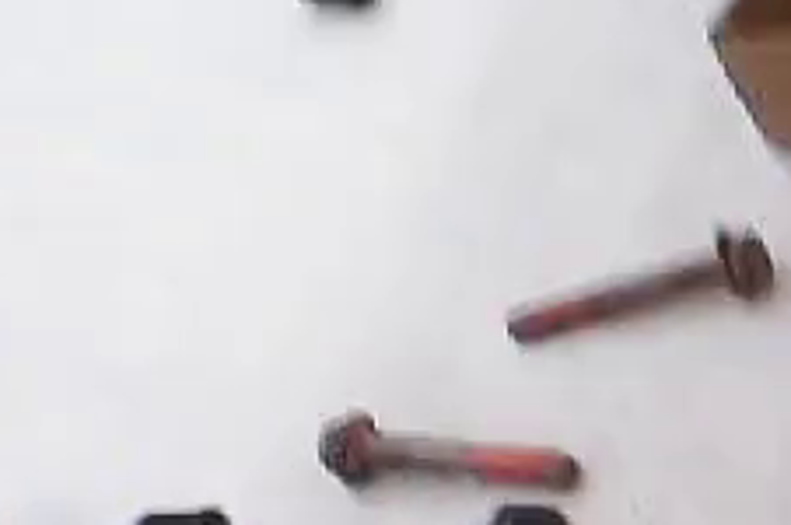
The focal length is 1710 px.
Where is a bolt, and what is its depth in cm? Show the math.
Pixel: (743, 271)
Endpoints: (522, 309), (773, 259)
Apparent span = sqrt((773 - 522)**2 + (309 - 259)**2) = 256 px
True span ~ 6.8 cm
Depth = focal length * true span / apparent span = 1710 * 6.8 / 256 = 45.4 cm
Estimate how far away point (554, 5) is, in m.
0.542
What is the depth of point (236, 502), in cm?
45.5
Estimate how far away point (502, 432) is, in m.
0.425
